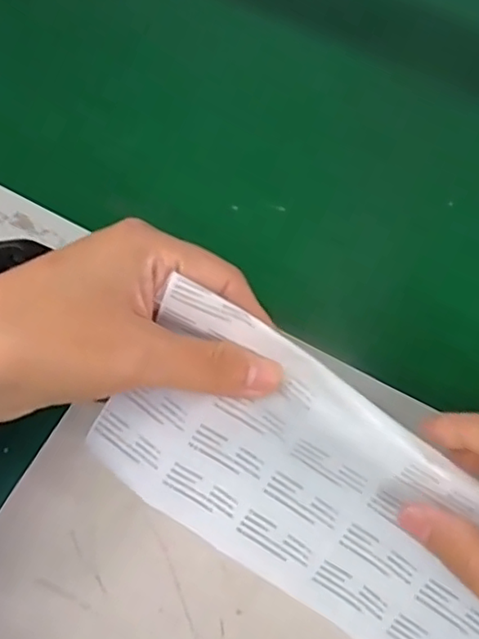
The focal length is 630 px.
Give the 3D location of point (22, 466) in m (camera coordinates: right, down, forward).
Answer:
(-0.094, 0.063, 0.284)

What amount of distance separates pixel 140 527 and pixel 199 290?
12.0 centimetres

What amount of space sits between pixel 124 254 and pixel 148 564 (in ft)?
0.45

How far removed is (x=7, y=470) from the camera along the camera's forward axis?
28.3 cm

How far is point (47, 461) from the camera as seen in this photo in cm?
28.5

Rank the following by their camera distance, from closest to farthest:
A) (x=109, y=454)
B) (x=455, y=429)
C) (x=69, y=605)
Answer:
(x=455, y=429), (x=109, y=454), (x=69, y=605)

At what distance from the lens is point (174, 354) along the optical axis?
0.671 ft

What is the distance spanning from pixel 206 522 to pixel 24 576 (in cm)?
8.7

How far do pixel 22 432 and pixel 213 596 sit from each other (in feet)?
0.35

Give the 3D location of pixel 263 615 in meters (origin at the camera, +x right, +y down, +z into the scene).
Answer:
(0.010, 0.117, 0.264)

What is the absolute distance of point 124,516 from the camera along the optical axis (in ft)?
0.91

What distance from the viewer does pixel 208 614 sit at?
26.5 cm

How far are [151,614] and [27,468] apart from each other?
0.263 feet

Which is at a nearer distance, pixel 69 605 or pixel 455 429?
pixel 455 429

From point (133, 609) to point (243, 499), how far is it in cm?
7.2

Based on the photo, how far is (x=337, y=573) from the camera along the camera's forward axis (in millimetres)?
240

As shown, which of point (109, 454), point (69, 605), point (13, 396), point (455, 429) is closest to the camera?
point (13, 396)

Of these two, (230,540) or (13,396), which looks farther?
(230,540)

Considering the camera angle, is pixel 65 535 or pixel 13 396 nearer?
pixel 13 396

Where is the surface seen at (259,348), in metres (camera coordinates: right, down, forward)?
(0.007, 0.009, 0.212)

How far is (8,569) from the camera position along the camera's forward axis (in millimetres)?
273

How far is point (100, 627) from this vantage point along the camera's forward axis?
265 mm

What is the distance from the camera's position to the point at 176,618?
26.5 centimetres
